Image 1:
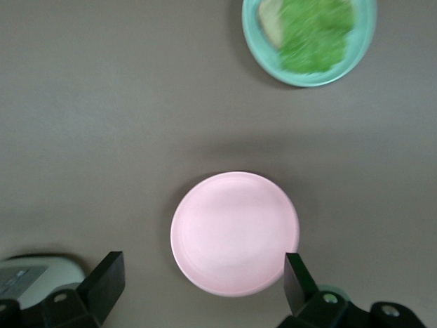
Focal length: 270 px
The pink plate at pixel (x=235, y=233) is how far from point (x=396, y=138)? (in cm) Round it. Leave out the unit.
32
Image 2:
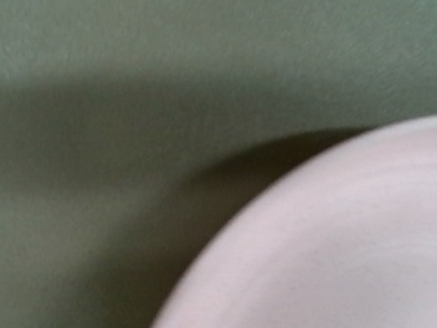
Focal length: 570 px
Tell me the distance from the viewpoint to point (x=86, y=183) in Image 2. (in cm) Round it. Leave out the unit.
16
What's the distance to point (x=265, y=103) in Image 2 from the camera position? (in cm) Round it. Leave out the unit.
17
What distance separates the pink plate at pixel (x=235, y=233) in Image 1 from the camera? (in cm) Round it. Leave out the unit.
44
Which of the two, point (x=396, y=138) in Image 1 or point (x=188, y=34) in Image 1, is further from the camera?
point (x=396, y=138) in Image 1
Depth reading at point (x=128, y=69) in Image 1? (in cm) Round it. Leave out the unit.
40
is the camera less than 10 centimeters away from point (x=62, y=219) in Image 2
No
